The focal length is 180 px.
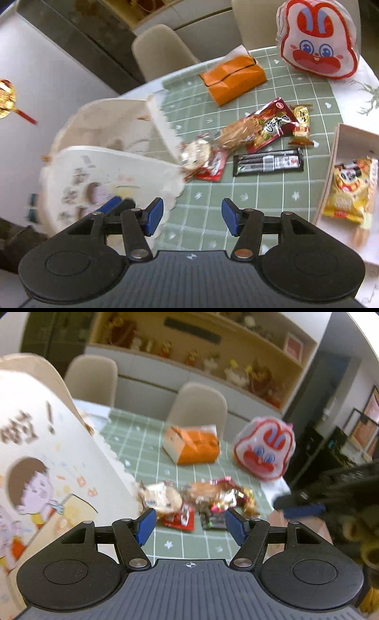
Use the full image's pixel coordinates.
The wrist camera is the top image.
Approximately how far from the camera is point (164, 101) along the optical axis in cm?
60.9

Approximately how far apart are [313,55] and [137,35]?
4.454 ft

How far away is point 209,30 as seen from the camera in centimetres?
97.7

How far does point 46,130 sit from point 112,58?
96.7 cm

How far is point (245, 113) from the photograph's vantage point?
1.315ft

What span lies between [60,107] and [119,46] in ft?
2.785

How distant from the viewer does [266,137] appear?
33.6cm

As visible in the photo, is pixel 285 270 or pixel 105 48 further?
pixel 105 48

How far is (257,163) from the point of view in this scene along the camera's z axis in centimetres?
33.9

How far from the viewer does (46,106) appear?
124.0 centimetres

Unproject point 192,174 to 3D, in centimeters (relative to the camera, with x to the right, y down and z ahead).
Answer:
(-0.1, 3.1, 40.2)

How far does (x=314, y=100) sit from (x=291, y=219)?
370 millimetres

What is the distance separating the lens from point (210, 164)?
39.1 centimetres

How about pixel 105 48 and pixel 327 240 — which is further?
pixel 105 48

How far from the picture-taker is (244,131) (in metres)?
0.350

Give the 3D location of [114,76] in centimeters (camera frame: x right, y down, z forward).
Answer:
(-86.8, -93.9, 165.3)
